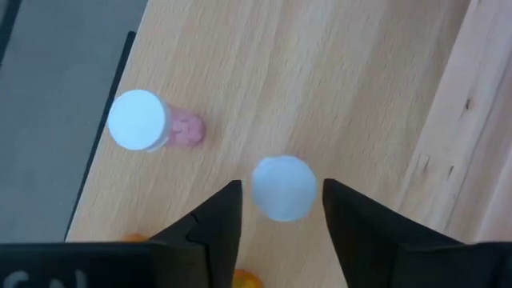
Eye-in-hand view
If you start at the white cap at 283,176 and move toward the small pink translucent pill bottle at 150,125 in the picture, do you go down or up? Answer in JSON. Answer: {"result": "up"}
Which direction, right or left, gets the small pink translucent pill bottle at 150,125 over to the white cap at 283,176? Answer in JSON. Answer: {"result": "right"}
